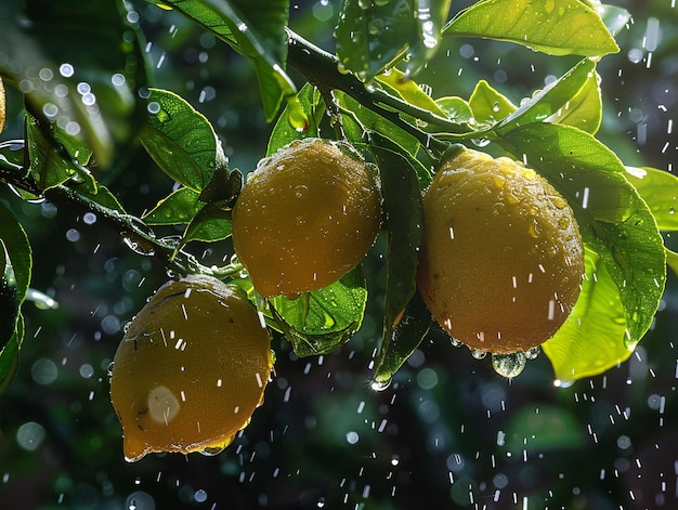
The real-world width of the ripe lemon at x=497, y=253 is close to 6.0 cm.
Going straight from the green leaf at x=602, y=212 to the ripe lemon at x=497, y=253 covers 5.7 cm.
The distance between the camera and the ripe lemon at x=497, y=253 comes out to 44.1 cm.
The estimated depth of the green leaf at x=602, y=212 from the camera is 47.2 cm.
